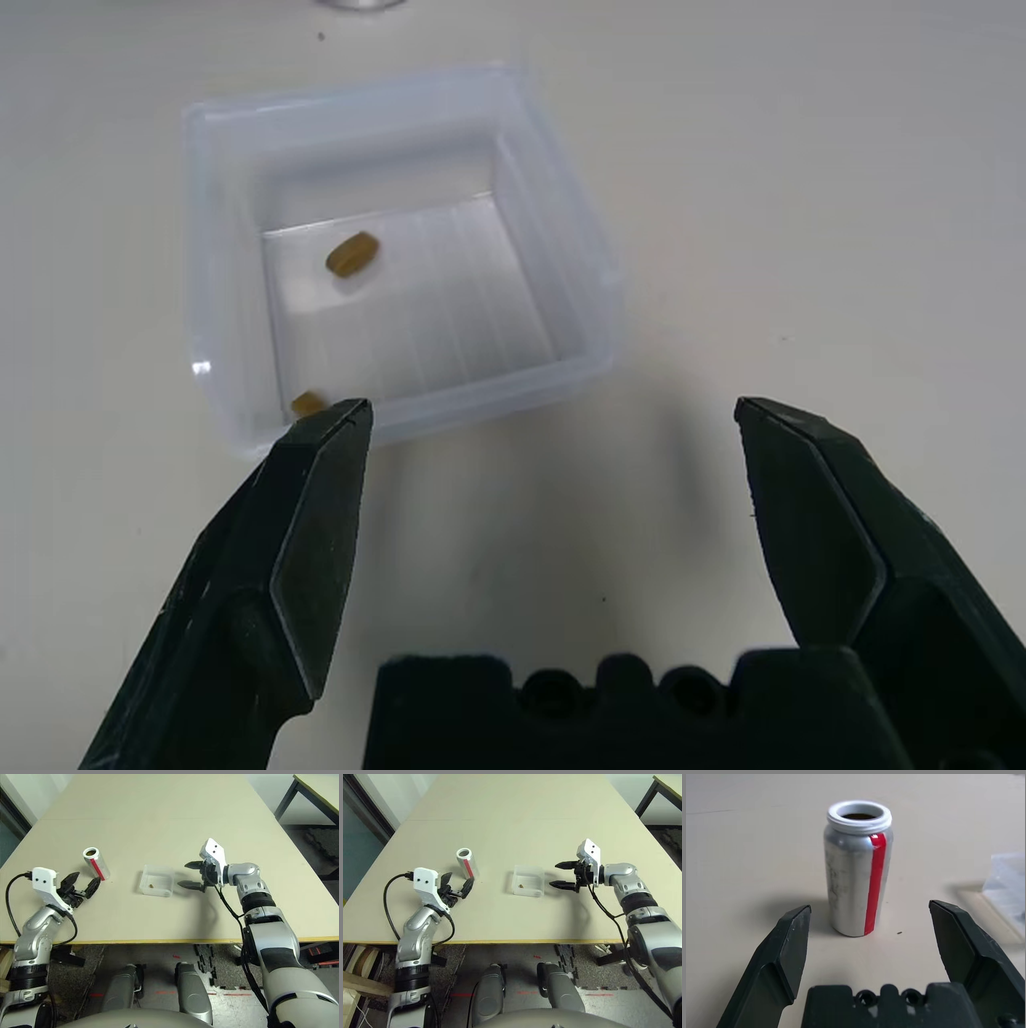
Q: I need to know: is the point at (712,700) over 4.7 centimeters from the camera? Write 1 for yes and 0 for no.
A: 1
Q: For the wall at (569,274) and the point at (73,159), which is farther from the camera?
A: The point at (73,159)
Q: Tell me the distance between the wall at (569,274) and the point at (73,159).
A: About 19.1 centimeters
